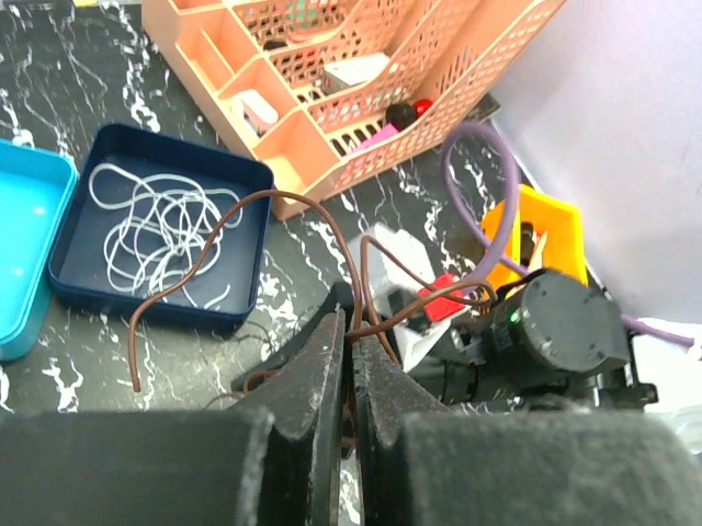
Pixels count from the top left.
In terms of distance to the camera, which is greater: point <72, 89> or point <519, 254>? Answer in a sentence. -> Of point <72, 89> and point <519, 254>, the camera is farther from point <519, 254>.
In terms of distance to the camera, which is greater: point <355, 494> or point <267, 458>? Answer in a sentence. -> Of point <355, 494> and point <267, 458>, the camera is farther from point <355, 494>.
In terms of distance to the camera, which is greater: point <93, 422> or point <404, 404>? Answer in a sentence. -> Of point <93, 422> and point <404, 404>, the camera is farther from point <404, 404>.
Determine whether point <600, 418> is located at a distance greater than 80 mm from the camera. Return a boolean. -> false
